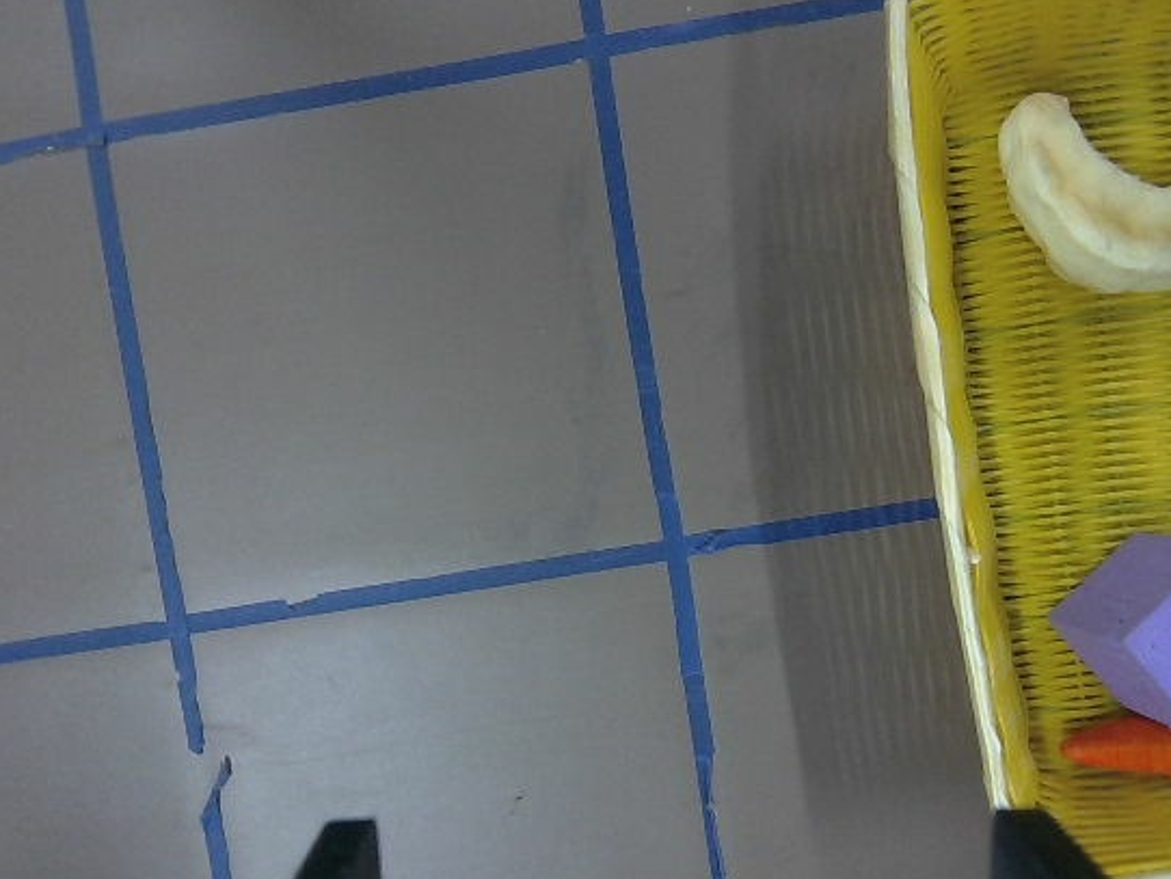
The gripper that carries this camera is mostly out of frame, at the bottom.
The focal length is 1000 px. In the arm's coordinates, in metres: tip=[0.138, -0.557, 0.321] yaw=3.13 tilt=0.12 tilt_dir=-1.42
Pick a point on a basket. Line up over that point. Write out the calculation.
Basket: pixel (1098, 420)
Going straight down, the gripper lands at: (650, 603)
Gap right in the picture ≈ 0.208 m
Gap up in the picture ≈ 0.082 m
Picture right, in the arm's axes = (cos(yaw), sin(yaw)) = (cos(3.13), sin(3.13)) = (-1.000, 0.012)
Picture up, in the arm's axes = (-sin(yaw), cos(yaw)) = (-0.012, -1.000)
Move = gap right × picture right + gap up × picture up = 0.208 × (-1.000, 0.012) + 0.082 × (-0.012, -1.000) = (-0.209, -0.080) m
Target = tip + move = (0.138, -0.557) + (-0.209, -0.080) = (-0.071, -0.637) m
Distance to move = √((-0.209)² + (-0.080)²) = 0.224 m
Lined up before moving (within 0.02 m)? 0.224 ≥ 0.02, so no
